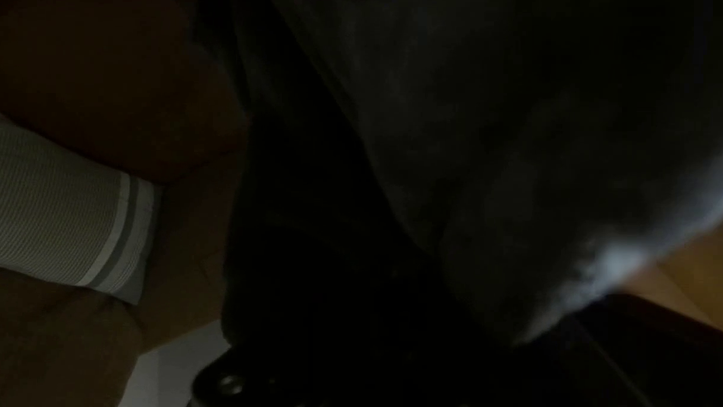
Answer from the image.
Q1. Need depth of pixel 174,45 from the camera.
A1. 31.2 inches

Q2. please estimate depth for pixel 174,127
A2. 37.7 inches

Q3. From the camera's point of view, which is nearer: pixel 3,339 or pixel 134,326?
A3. pixel 3,339

